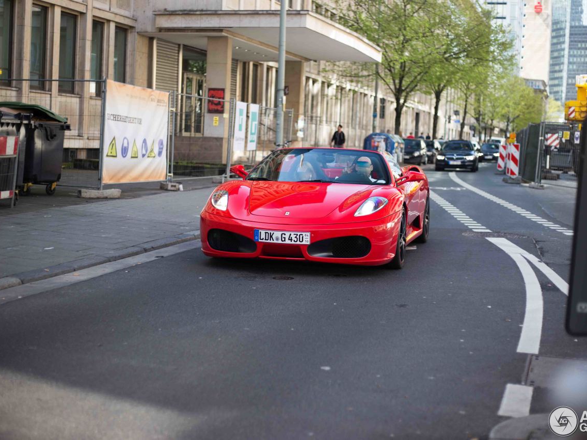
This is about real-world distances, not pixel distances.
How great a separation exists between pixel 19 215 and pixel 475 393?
862 cm

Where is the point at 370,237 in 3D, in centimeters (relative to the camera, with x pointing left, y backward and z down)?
(-72, -799, 16)

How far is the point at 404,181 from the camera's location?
919 centimetres

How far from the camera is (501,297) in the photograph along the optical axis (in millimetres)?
7241

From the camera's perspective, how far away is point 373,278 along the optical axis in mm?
8101

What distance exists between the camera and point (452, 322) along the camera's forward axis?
6.13m

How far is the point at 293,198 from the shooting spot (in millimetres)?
8383

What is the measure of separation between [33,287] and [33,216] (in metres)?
4.66

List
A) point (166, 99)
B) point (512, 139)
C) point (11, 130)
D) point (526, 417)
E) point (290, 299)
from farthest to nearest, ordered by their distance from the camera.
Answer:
point (512, 139) > point (166, 99) > point (11, 130) > point (290, 299) > point (526, 417)

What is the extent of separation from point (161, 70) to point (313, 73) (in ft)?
56.2

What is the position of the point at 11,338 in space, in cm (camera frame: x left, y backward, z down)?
(175, -528, 73)

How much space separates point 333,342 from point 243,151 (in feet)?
55.7

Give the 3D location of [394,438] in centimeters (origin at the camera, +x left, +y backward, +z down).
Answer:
(-43, -363, 93)

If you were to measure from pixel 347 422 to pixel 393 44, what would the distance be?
4471 cm

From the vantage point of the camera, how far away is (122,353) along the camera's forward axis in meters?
4.97

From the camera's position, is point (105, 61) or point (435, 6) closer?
point (105, 61)

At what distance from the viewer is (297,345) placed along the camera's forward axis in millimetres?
5277

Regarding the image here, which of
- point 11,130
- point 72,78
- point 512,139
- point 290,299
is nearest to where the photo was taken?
point 290,299

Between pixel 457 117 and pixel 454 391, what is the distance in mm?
77417

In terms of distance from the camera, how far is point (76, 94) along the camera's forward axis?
16.9m

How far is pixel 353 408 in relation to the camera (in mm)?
4031

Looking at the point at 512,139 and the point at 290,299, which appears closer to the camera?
the point at 290,299
